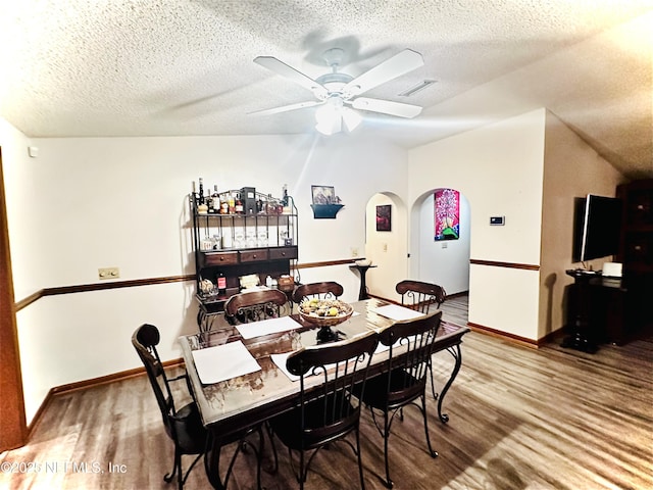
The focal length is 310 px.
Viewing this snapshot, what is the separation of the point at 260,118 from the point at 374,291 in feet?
12.6

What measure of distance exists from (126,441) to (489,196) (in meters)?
4.50

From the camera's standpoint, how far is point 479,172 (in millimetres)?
4176

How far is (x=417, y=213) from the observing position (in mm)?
5262

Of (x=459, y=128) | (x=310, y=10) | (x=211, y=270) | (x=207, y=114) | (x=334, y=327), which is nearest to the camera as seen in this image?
(x=310, y=10)

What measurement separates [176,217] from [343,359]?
2.62 meters

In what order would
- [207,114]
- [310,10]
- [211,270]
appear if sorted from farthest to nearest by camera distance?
[211,270]
[207,114]
[310,10]

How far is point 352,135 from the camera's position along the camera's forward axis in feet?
14.0

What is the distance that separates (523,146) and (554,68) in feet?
3.60

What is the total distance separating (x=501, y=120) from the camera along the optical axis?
152 inches

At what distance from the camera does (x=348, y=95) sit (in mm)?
2051

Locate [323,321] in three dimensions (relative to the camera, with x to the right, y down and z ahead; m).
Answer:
(-0.02, 0.48, 1.97)

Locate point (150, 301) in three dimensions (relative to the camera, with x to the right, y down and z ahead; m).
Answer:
(-1.82, 0.59, 3.25)

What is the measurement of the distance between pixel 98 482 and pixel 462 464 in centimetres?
226

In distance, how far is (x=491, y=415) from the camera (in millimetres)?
2480

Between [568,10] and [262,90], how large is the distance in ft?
6.67

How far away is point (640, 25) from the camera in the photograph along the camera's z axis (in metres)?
2.13

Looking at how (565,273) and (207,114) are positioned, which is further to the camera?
(565,273)

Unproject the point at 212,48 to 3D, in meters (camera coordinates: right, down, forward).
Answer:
(-0.63, -1.10, 1.75)

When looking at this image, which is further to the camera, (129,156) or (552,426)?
(129,156)

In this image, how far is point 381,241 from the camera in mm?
5852

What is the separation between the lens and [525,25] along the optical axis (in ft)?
6.53

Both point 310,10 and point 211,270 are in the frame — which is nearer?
point 310,10
